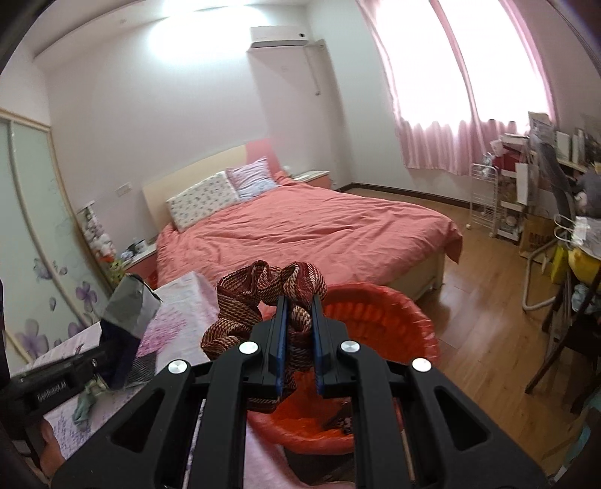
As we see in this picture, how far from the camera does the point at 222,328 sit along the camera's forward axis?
110 mm

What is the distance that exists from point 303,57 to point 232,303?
10.841 feet

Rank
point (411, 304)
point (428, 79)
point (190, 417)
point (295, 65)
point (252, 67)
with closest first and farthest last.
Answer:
point (190, 417) → point (411, 304) → point (428, 79) → point (252, 67) → point (295, 65)

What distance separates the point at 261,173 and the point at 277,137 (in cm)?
55.3

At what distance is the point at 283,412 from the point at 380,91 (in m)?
2.825

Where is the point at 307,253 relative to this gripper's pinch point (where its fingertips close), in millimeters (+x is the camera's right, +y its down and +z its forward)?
(32, -2, 882)

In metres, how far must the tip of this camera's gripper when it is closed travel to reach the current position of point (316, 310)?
0.030

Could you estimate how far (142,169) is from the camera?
183.1 centimetres

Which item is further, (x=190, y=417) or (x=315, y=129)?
(x=315, y=129)

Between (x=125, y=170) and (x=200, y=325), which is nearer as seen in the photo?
(x=200, y=325)

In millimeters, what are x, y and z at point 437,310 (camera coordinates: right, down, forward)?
(733, 344, 1054)

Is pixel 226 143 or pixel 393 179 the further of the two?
pixel 393 179

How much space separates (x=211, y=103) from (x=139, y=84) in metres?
0.874

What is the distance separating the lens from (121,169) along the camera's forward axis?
5.595 ft

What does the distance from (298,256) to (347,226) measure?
315 millimetres

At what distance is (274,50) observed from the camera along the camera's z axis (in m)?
2.090

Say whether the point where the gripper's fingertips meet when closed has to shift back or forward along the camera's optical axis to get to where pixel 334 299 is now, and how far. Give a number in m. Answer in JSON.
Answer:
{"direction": "forward", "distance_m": 0.261}

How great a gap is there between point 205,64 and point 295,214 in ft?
6.759

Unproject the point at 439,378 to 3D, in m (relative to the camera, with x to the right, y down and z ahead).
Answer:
(0.044, 0.042, 0.055)

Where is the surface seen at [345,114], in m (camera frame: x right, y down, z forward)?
(0.601, -1.727, 2.677)

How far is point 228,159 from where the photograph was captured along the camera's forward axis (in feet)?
7.223

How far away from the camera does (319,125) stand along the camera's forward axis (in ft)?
8.858

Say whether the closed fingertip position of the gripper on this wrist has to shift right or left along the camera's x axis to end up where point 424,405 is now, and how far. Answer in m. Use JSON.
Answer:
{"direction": "right", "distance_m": 0.033}

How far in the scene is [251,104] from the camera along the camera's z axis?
2209 mm

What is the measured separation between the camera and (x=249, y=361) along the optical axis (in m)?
0.070

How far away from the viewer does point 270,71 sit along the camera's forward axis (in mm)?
2172

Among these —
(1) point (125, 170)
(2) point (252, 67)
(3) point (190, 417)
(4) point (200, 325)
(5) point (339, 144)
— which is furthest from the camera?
(5) point (339, 144)
